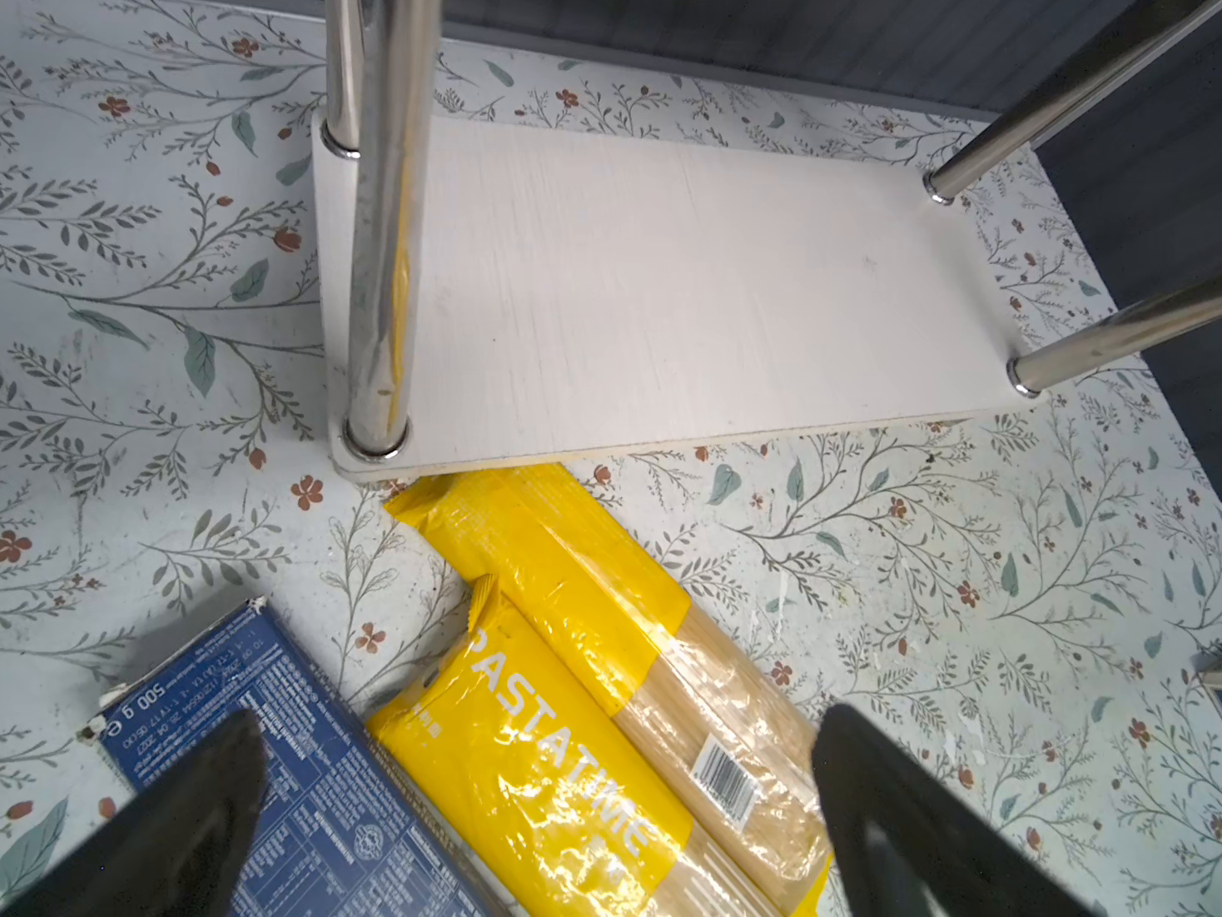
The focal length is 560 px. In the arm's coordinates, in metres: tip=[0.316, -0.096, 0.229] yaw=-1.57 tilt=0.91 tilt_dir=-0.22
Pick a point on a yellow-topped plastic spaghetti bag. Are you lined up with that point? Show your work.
Yellow-topped plastic spaghetti bag: at (497, 731)
Spot straight below the gripper: (422, 704)
Error right in the image: about 0.036 m
Error up in the image: about -0.011 m
Image right, in the arm's axes = (cos(yaw), sin(yaw)) = (cos(-1.57), sin(-1.57)) = (0.001, -1.000)
Image up, in the arm's axes = (-sin(yaw), cos(yaw)) = (1.000, 0.001)
Move = error right * image right + error up * image up = 0.036 * (0.001, -1.000) + (-0.011) * (1.000, 0.001) = (-0.011, -0.036) m
Goal = tip + move = (0.316, -0.096) + (-0.011, -0.036) = (0.305, -0.132) m
Length of the move = sqrt((-0.011)^2 + (-0.036)^2) = 0.038 m
Lined up (within 0.02 m)? 0.038 >= 0.02, so no
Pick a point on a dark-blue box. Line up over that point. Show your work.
Dark-blue box: at (347, 856)
Spot straight below the gripper: (422, 704)
Error right in the image: about -0.028 m
Error up in the image: about -0.052 m
Image right, in the arm's axes = (cos(yaw), sin(yaw)) = (cos(-1.57), sin(-1.57)) = (0.001, -1.000)
Image up, in the arm's axes = (-sin(yaw), cos(yaw)) = (1.000, 0.001)
Move = error right * image right + error up * image up = -0.028 * (0.001, -1.000) + (-0.052) * (1.000, 0.001) = (-0.052, 0.028) m
Goal = tip + move = (0.316, -0.096) + (-0.052, 0.028) = (0.264, -0.068) m
Length of the move = sqrt((-0.052)^2 + 0.028^2) = 0.059 m
Lined up before moving (within 0.02 m)? 0.059 >= 0.02, so no
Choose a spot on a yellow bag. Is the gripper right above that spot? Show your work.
Yellow bag: at (707, 720)
Spot straight below the gripper: (422, 704)
Error right in the image: about 0.151 m
Error up in the image: about -0.010 m
Image right, in the arm's axes = (cos(yaw), sin(yaw)) = (cos(-1.57), sin(-1.57)) = (0.001, -1.000)
Image up, in the arm's axes = (-sin(yaw), cos(yaw)) = (1.000, 0.001)
Move = error right * image right + error up * image up = 0.151 * (0.001, -1.000) + (-0.010) * (1.000, 0.001) = (-0.010, -0.151) m
Goal = tip + move = (0.316, -0.096) + (-0.010, -0.151) = (0.306, -0.247) m
Length of the move = sqrt((-0.010)^2 + (-0.151)^2) = 0.151 m
Lined up (within 0.02 m)? 0.151 >= 0.02, so no
